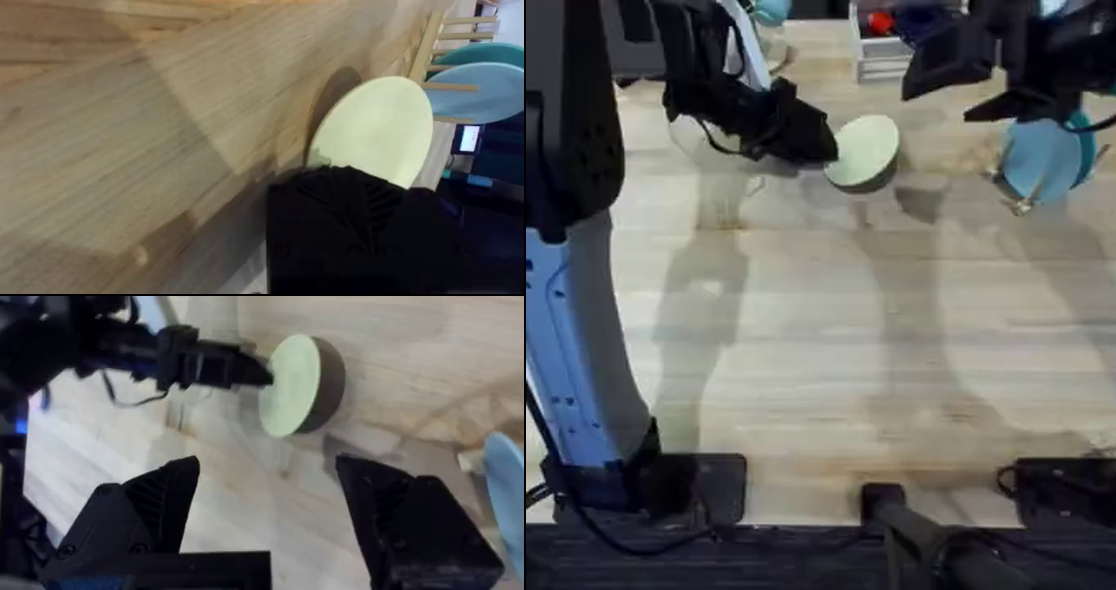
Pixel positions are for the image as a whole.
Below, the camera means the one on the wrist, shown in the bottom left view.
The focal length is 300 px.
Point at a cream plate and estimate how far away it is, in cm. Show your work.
Location: (291, 385)
Edges: (273, 380), (340, 400)
Span in pixels = sqrt((340 - 273)**2 + (400 - 380)**2) = 70 px
Actual span ~ 8.2 cm
Distance = focal length * actual span / span in pixels = 300 * 8.2 / 70 = 35.1 cm
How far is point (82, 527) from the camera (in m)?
0.128
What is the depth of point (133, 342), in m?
0.326
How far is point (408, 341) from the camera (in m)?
0.292
